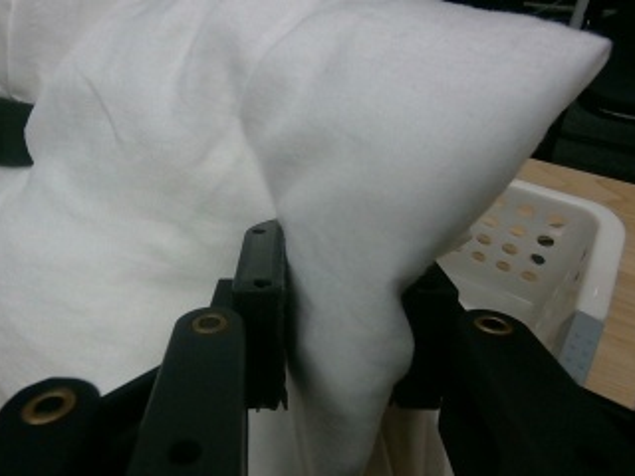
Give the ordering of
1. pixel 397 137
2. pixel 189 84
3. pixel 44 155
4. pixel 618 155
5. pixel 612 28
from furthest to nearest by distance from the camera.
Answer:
pixel 618 155
pixel 612 28
pixel 44 155
pixel 189 84
pixel 397 137

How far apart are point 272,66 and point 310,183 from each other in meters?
0.027

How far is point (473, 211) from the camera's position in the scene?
0.232 feet

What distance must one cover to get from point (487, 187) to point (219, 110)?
0.069 metres

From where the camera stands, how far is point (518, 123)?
63 mm

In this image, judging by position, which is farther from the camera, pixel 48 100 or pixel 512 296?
pixel 512 296

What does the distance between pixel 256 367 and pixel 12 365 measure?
81mm

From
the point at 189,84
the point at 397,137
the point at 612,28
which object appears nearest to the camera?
the point at 397,137

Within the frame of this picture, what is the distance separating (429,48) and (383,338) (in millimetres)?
47

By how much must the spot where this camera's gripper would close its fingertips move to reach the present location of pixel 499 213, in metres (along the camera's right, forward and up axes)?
(0.102, 0.139, 0.020)

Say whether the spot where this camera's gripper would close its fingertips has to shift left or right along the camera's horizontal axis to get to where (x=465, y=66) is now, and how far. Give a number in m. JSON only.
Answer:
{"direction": "right", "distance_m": 0.022}

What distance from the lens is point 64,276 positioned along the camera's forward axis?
112 mm

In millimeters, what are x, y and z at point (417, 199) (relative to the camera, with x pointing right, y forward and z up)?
(15, 69, 6)

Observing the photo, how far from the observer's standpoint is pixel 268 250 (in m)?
0.085

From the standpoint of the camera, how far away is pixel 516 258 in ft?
0.866

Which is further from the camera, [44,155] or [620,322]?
[620,322]

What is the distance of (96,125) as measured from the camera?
0.131m

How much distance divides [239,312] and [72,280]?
0.213 ft

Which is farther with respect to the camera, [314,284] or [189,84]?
[189,84]

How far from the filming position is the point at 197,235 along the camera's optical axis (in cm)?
11.0

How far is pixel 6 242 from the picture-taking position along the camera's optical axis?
12.3 centimetres

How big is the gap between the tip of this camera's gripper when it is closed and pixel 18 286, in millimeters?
84

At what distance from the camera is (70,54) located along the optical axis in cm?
14.5

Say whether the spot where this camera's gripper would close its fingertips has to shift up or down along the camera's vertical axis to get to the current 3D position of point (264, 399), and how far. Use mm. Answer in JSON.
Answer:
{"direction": "down", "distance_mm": 22}

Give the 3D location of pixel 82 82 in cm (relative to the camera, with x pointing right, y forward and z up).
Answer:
(-7.9, 13.8, 5.2)

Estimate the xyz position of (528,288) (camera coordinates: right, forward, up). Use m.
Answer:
(0.128, 0.272, -0.031)

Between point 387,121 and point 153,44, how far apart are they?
86mm
